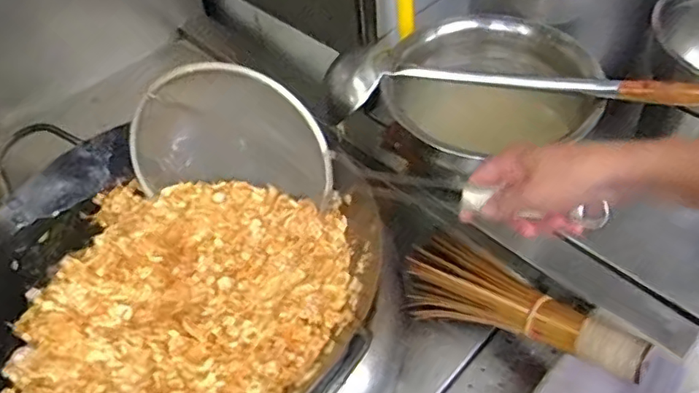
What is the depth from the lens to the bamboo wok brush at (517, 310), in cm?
66.7
